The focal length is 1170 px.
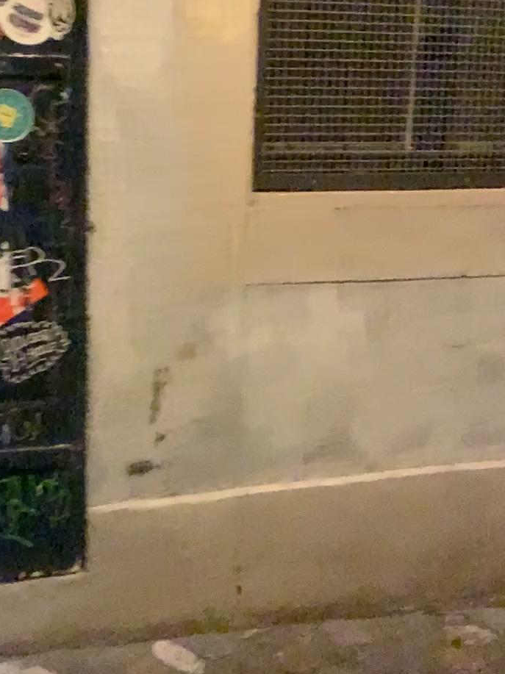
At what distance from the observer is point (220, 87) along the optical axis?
7.43ft

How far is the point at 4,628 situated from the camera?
2.31 m

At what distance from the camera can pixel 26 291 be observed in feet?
7.21

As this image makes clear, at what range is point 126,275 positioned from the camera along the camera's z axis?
89.7 inches

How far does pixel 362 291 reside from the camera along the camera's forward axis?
250 centimetres

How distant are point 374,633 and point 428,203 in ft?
3.04

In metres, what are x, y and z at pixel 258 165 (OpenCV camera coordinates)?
(0.01, -0.36, 2.43)

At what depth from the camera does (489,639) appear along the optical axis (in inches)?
101

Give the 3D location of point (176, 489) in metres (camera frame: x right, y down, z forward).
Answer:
(-0.16, 0.32, 2.41)

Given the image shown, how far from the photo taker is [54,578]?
233cm

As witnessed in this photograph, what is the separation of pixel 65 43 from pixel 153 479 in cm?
88

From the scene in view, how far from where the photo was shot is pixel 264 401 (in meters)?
2.45

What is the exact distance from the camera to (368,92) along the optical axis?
255cm

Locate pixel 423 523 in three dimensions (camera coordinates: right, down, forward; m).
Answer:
(0.38, 0.42, 2.65)
